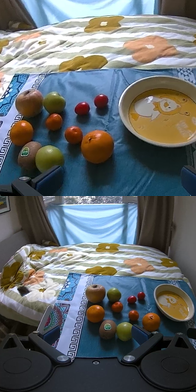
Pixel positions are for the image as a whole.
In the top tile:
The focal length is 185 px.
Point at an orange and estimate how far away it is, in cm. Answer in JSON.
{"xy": [96, 146], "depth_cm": 31.3}
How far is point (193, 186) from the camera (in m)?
0.109
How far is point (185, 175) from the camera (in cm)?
12.1
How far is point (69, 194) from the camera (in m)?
0.304
